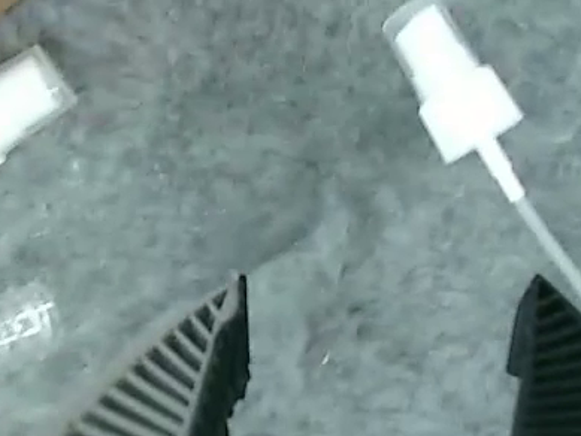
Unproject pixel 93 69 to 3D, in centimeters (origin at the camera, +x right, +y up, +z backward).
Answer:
(-5.1, 3.9, -17.9)

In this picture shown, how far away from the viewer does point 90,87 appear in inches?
7.06

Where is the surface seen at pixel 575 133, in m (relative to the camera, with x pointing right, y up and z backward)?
(0.075, 0.022, -0.174)

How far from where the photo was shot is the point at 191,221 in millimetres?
180

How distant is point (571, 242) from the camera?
0.175 metres

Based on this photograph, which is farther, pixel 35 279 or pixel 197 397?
pixel 35 279

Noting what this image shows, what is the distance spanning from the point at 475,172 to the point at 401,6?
0.156ft

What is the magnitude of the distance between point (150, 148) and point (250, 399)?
2.84 inches

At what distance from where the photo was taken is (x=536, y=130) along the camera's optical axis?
17.4 cm

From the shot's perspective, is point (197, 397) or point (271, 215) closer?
point (197, 397)

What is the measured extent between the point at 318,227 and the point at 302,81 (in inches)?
1.53

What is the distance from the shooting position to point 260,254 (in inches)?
7.05

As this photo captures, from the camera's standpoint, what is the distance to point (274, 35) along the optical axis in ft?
0.581

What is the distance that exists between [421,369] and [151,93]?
10.3 cm

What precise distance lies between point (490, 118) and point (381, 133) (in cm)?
2.8

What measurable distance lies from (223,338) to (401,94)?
0.090 m

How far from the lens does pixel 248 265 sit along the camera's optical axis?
17.9cm

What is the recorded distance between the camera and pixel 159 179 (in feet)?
0.590

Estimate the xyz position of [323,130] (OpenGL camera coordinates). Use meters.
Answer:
(0.009, 0.023, -0.177)

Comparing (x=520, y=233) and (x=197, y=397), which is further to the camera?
(x=520, y=233)

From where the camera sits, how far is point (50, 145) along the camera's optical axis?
181 mm
